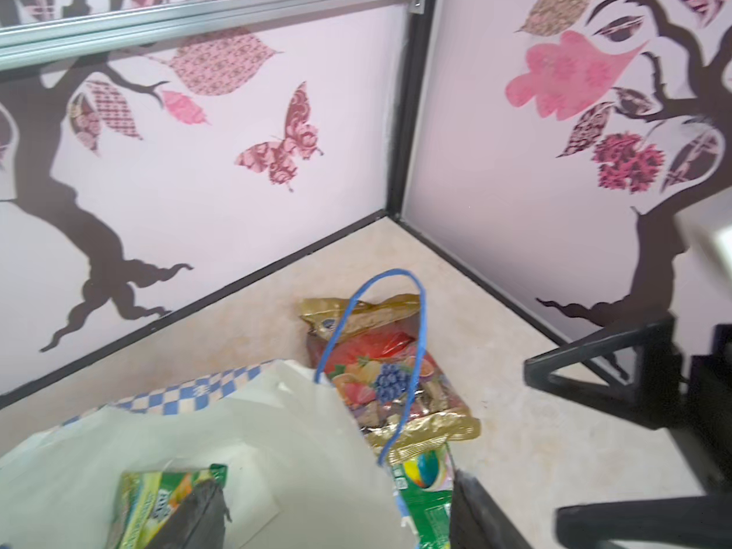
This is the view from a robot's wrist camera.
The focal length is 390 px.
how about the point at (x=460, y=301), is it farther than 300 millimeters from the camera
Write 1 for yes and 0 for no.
1
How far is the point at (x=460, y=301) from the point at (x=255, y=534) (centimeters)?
Close to 49.2 centimeters.
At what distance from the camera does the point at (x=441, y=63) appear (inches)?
It's about 29.0 inches away.
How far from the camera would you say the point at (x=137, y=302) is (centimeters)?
About 64.1 centimeters from the camera.
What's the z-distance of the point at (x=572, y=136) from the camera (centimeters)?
About 62.7 centimeters.
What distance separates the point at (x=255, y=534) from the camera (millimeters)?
Somewhere near 447 millimeters.
